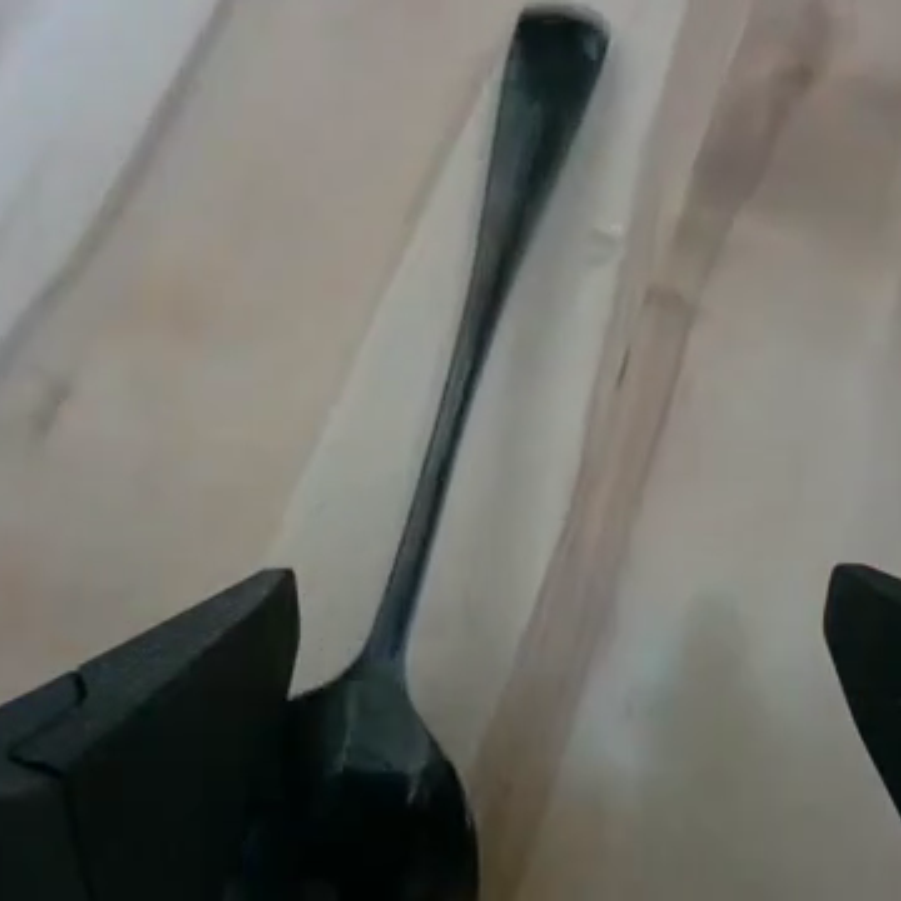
Would a coin placed midway between the thin dark utensil handle at (559, 41) and the dark spoon at (369, 839) be on the left of the dark spoon at (369, 839) in the photo?
Answer:
No
If the dark spoon at (369, 839) got shoved away from the thin dark utensil handle at (559, 41), would it move to the right from the camera's view?
Answer:
No
Sorting the thin dark utensil handle at (559, 41) and the dark spoon at (369, 839) by pixel row counted from the top, smallest first, which ends up first in the list: the thin dark utensil handle at (559, 41) or the dark spoon at (369, 839)?
Answer:
The thin dark utensil handle
If detections are sorted by top-left-origin y in ascending order, which comes first, the dark spoon at (369, 839) or the thin dark utensil handle at (559, 41)?
Answer:
The thin dark utensil handle
